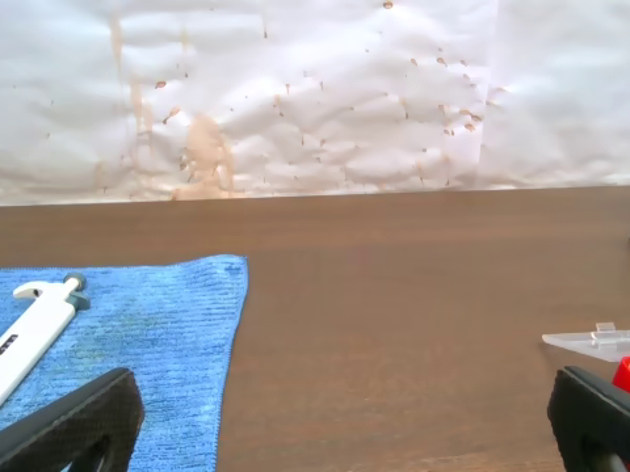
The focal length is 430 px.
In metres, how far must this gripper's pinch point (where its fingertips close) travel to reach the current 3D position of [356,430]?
0.207

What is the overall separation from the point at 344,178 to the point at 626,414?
554 mm

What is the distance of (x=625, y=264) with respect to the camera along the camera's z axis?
44.2cm

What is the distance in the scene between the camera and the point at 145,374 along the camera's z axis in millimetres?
323

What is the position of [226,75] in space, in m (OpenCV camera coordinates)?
(-0.111, -0.204, 0.544)

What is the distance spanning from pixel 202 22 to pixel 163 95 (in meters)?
0.102

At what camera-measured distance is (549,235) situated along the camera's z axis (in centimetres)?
50.0

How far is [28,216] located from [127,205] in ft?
0.398

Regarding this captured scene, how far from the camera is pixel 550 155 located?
0.610 meters

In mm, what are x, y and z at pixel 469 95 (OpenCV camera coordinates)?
(210, -191, 567)

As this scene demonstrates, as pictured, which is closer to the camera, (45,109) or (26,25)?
(26,25)

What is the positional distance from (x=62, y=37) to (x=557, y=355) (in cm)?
62.4

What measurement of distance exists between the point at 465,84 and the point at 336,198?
9.10 inches

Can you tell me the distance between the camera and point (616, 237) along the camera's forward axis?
490mm

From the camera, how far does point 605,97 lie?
57.9 centimetres

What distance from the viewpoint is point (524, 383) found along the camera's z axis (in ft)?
1.010

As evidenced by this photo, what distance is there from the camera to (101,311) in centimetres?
38.9

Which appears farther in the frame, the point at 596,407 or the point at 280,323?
the point at 280,323

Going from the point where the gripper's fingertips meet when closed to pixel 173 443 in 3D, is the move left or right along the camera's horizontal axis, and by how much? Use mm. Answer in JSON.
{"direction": "left", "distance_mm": 94}

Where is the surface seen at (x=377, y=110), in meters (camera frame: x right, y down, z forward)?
(0.085, -0.169, 0.570)

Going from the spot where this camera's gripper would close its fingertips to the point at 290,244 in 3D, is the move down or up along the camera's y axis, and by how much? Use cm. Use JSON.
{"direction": "up", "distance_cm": 2.6}

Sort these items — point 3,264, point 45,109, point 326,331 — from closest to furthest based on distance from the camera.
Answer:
1. point 326,331
2. point 3,264
3. point 45,109

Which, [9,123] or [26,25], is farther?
[9,123]

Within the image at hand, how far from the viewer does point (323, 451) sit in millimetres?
267

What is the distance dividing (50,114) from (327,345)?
0.471 meters

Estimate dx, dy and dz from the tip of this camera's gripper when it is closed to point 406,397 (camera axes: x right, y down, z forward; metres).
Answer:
(0.061, 0.080, 0.204)

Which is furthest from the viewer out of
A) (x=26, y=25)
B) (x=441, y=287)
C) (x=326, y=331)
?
(x=26, y=25)
